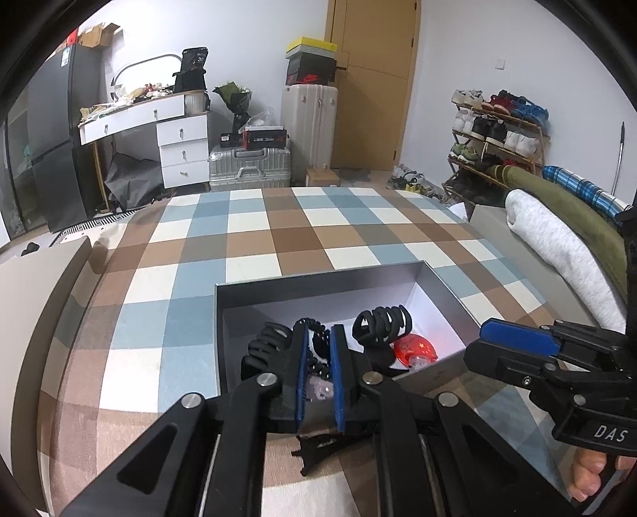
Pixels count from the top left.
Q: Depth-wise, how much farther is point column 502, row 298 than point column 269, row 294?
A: About 9.9cm.
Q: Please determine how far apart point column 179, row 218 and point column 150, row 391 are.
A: About 30.9cm.
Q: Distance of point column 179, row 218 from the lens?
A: About 36.6cm.
